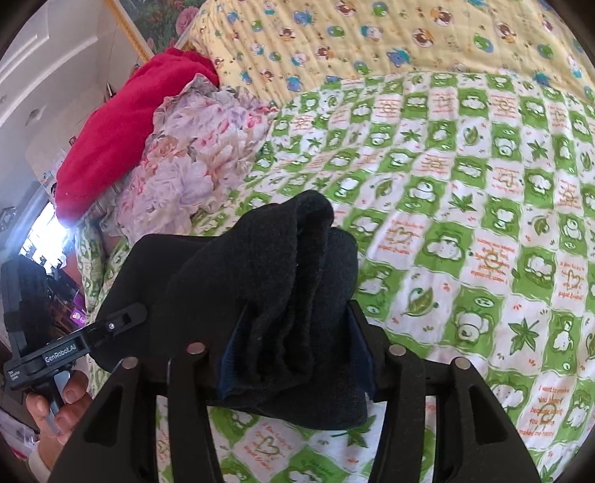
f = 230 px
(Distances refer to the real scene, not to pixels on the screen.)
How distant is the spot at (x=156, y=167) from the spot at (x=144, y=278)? 0.290 meters
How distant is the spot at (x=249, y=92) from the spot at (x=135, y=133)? 0.260 meters
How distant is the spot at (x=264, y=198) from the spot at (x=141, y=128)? 0.341 meters
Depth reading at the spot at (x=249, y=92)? 0.418 meters
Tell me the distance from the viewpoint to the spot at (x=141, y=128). 0.365 meters
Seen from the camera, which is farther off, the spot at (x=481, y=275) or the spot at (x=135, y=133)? the spot at (x=135, y=133)
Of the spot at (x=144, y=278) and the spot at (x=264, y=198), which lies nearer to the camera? the spot at (x=144, y=278)
